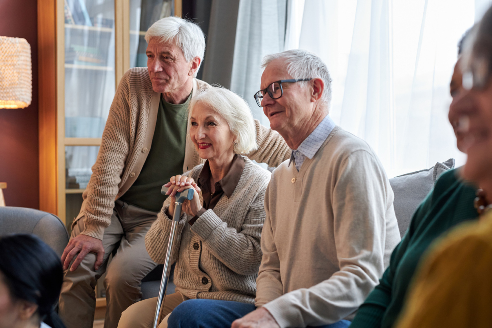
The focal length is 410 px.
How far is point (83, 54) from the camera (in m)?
2.80
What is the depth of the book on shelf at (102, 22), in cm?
282.6
